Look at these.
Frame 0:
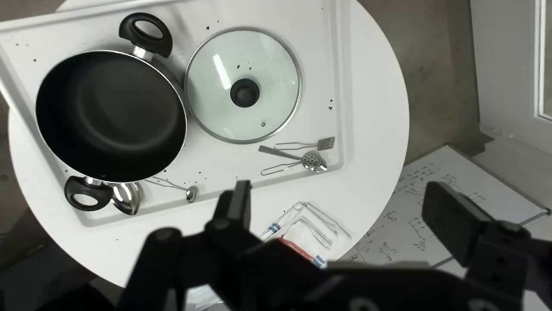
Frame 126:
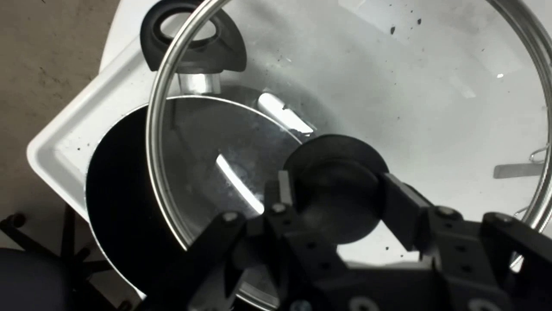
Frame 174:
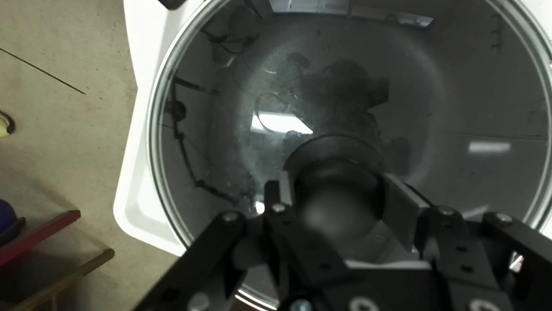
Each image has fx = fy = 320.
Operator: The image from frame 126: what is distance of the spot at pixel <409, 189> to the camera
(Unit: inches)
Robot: approximately 5.8 inches
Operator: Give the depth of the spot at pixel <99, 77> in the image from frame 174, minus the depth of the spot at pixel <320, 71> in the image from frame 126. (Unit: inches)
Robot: 32.4 inches
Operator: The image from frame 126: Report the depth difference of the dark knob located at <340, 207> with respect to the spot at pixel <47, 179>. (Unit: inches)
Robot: approximately -9.8 inches
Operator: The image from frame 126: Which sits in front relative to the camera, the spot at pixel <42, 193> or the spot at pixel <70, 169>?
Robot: the spot at pixel <70, 169>
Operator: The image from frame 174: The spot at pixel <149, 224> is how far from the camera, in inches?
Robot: approximately 14.4 inches
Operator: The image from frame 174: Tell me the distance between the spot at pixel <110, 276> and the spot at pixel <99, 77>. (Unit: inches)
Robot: approximately 35.0 inches
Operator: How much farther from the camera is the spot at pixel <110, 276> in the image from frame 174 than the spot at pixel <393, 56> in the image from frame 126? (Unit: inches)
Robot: 44.4 inches
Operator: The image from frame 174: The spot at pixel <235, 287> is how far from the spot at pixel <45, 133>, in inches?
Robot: approximately 58.2 inches
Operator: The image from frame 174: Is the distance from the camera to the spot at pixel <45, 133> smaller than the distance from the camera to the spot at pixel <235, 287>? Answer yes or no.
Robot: no
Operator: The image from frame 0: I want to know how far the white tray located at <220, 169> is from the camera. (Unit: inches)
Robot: approximately 29.2 inches
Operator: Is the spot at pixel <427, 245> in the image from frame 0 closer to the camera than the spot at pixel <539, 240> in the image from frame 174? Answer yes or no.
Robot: no
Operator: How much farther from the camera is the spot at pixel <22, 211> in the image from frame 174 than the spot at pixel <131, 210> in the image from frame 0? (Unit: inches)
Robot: 27.1 inches
